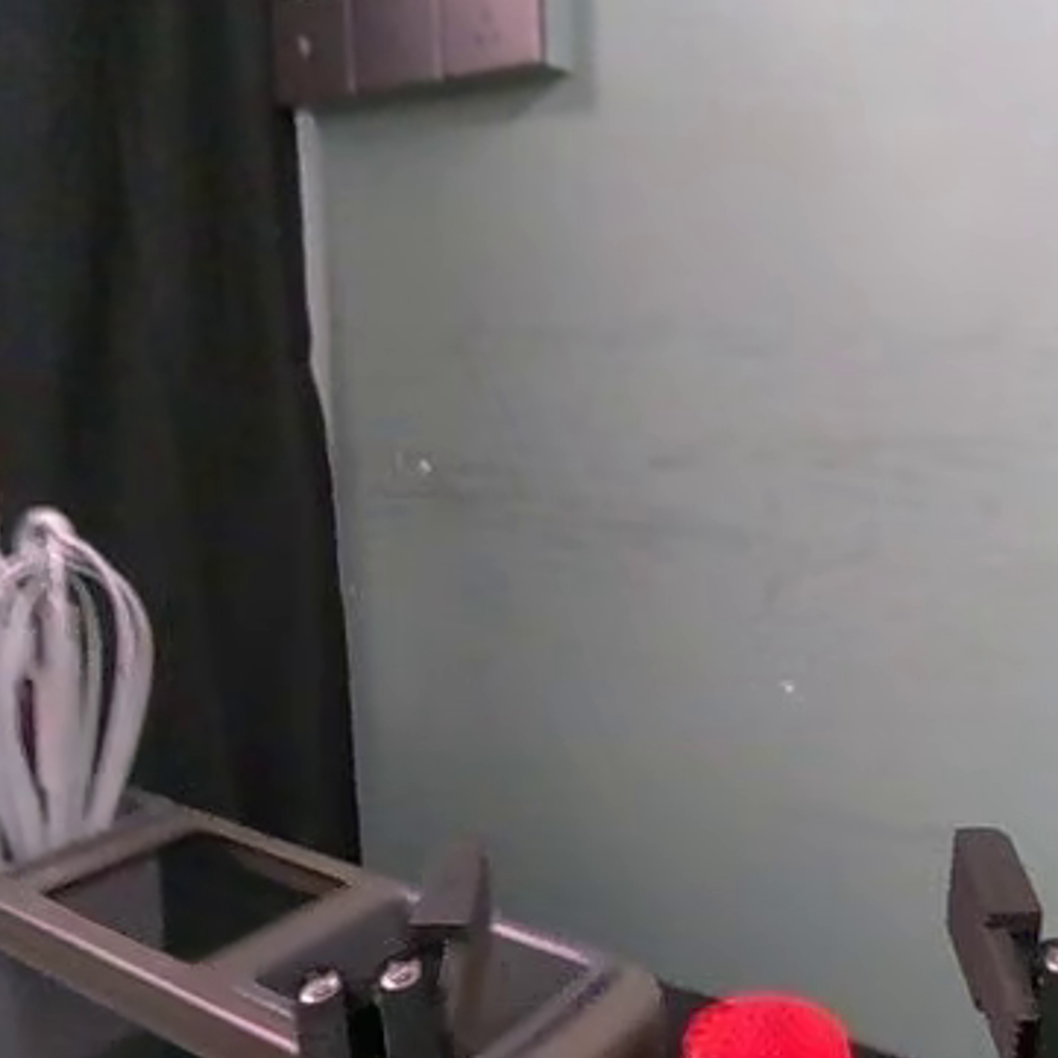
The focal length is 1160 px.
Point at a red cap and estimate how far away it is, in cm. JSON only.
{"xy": [766, 1050], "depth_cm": 19.9}
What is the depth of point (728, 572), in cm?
81.8
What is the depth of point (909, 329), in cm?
73.4
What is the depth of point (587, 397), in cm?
86.1
